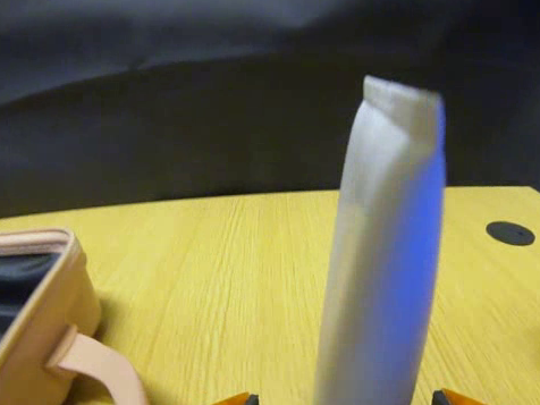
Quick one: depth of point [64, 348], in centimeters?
Its depth is about 15.0 centimeters.
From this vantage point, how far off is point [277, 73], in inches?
Approximately 14.5 inches.
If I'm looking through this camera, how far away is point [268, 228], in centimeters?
Estimated at 34.9 centimeters.
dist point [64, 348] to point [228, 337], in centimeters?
About 10.5 centimeters, straight-line.
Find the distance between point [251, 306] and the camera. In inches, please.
Maybe 9.4 inches.
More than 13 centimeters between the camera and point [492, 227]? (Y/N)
Y.
